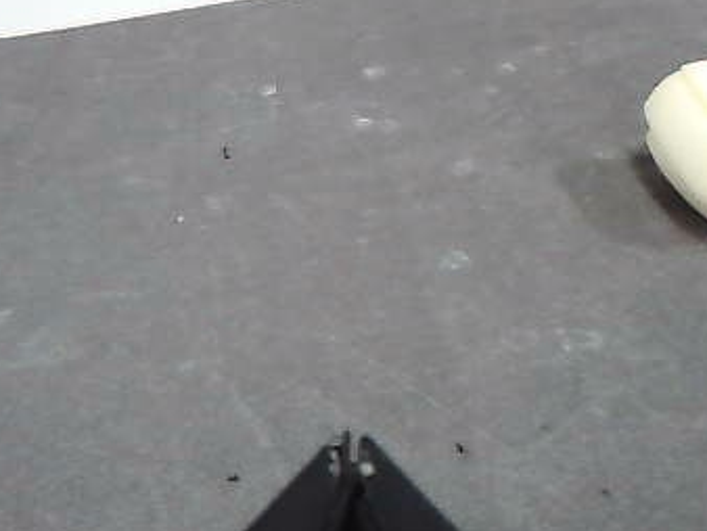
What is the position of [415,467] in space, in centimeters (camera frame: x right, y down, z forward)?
(1.9, 6.3, 29.7)

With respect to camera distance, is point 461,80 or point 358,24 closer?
point 461,80

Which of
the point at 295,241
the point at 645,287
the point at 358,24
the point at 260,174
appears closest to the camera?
the point at 645,287

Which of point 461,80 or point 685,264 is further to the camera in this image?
point 461,80

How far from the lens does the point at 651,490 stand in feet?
0.908

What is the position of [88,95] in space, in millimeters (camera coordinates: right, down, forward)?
(-170, -110, 613)

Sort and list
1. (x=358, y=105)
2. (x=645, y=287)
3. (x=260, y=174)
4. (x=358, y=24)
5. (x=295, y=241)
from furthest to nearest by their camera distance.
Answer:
(x=358, y=24) → (x=358, y=105) → (x=260, y=174) → (x=295, y=241) → (x=645, y=287)

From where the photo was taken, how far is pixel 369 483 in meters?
0.114

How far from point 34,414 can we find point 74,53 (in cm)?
41.1

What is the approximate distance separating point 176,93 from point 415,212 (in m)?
0.230

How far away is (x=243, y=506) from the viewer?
29.2cm

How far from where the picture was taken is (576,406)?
311 mm

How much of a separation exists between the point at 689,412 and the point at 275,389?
139mm

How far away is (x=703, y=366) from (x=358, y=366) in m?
0.118

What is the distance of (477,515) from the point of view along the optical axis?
27.7 centimetres

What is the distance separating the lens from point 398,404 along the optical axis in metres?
0.323

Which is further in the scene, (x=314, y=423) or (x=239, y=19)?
(x=239, y=19)

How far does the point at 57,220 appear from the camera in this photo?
469 millimetres

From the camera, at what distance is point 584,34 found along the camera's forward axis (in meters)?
0.592

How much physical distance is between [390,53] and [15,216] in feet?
0.847

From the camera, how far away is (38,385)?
1.171 feet

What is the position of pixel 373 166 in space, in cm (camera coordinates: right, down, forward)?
(1.0, -5.0, 47.9)

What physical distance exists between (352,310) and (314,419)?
64 mm
